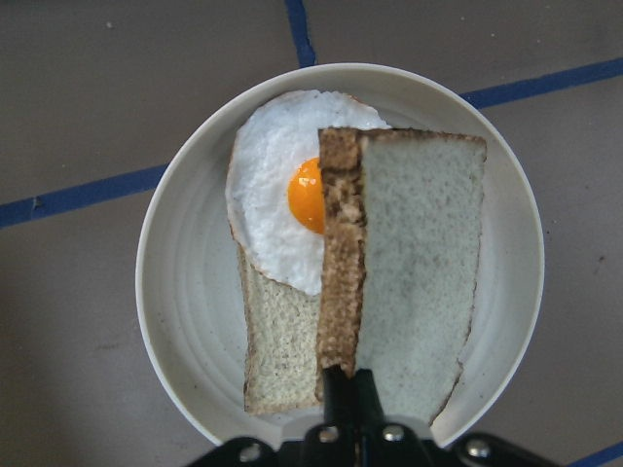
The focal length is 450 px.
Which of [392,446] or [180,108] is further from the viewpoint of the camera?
[180,108]

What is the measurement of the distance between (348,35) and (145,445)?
0.749ft

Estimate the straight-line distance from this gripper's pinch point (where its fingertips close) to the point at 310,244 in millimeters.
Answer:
69

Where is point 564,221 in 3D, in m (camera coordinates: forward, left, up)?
(0.263, -0.146, 0.007)

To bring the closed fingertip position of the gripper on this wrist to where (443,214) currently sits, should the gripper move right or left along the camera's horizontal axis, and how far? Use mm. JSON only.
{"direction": "right", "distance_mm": 35}

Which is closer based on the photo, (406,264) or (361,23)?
(406,264)

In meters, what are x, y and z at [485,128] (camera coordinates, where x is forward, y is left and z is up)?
(0.216, -0.082, 0.050)

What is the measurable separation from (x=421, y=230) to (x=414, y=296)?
2.4 cm

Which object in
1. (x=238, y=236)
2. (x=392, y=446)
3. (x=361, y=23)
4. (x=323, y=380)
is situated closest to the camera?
(x=392, y=446)

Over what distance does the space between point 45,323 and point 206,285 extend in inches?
3.03

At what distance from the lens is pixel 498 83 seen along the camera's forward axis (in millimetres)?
246

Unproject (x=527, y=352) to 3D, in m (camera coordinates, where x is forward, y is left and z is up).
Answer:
(0.267, -0.126, -0.070)

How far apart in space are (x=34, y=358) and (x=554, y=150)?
29.1 centimetres

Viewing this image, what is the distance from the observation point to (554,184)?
0.850ft

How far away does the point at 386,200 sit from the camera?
145mm

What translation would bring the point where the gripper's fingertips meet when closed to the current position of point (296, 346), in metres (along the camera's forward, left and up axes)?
(0.055, 0.020, 0.004)

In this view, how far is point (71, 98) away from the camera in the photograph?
0.666 ft

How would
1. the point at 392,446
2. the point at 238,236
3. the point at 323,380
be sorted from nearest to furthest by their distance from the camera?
the point at 392,446
the point at 323,380
the point at 238,236

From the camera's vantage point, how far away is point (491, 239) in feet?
0.79

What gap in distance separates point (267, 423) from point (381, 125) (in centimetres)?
15.3

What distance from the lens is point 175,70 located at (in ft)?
0.69

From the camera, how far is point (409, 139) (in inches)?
5.75

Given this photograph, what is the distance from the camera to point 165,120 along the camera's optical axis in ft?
0.70

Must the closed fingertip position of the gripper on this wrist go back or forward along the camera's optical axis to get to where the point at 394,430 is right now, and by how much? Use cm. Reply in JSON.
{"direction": "back", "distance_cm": 4.7}

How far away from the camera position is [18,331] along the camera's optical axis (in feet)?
0.68

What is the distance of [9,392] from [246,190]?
14.7 cm

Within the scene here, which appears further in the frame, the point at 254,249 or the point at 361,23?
the point at 361,23
